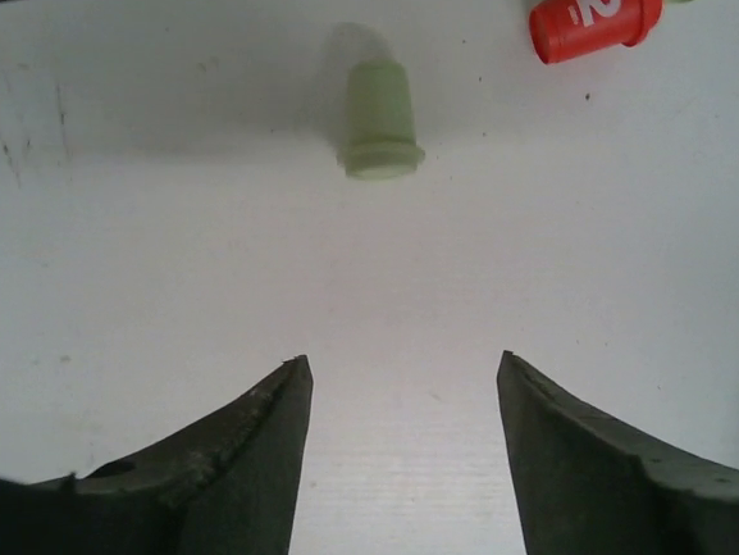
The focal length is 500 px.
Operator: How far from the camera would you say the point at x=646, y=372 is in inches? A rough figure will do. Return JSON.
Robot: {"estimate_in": 10}
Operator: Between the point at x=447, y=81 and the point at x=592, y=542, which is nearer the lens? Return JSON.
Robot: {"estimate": "point at x=592, y=542"}
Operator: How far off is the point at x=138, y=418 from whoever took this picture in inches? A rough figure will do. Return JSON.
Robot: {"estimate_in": 9}
